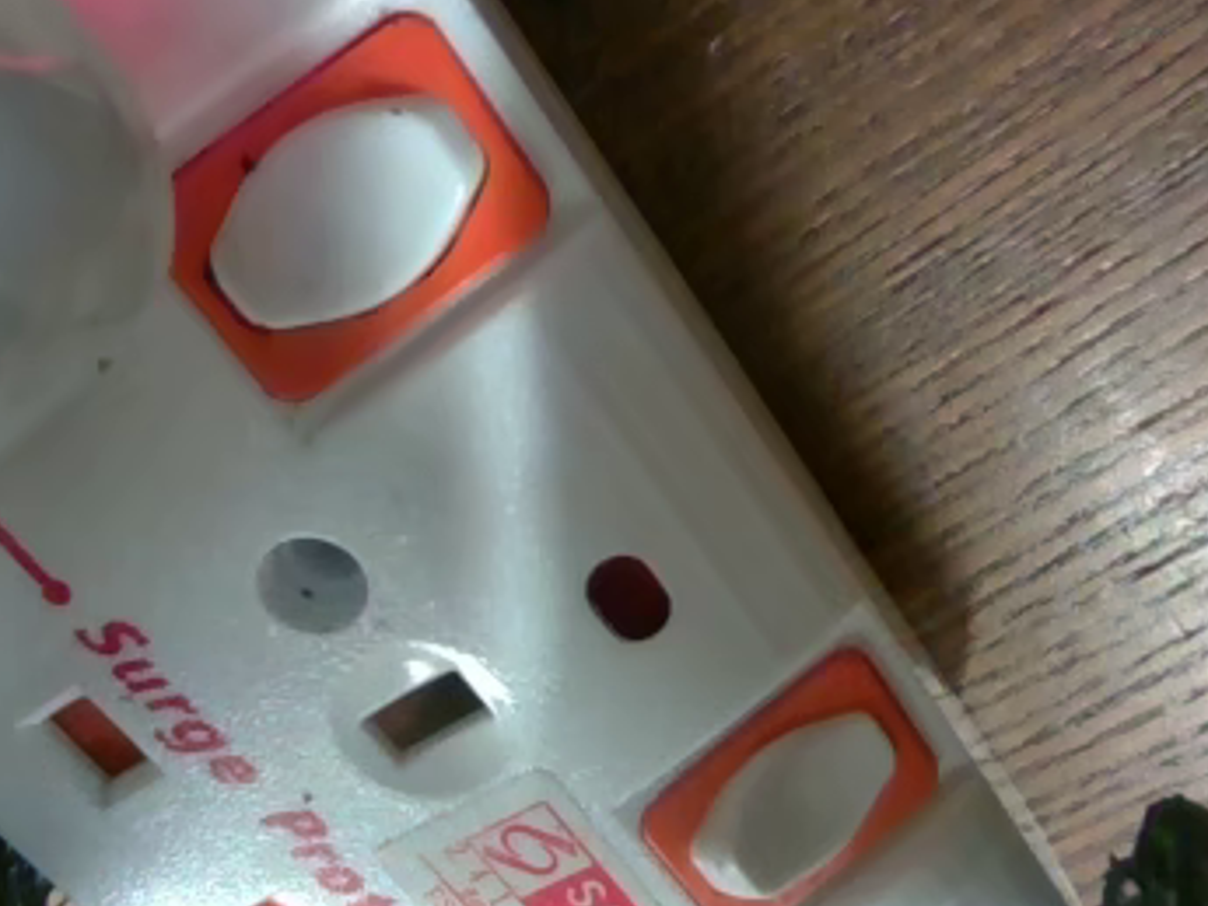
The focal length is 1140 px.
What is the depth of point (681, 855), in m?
0.09
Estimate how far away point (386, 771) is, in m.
0.08
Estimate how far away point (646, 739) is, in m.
0.08
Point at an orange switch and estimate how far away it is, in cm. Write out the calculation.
Position in the image: (817, 778)
Edges: (683, 882), (900, 712)
Size in the image = √((900 − 683)² + (882 − 712)²) = 276 px
Physical size ≈ 2.1 cm
Depth = focal length × physical size ÷ size in the image = 1140 × 2.1 ÷ 276 = 8.7 cm
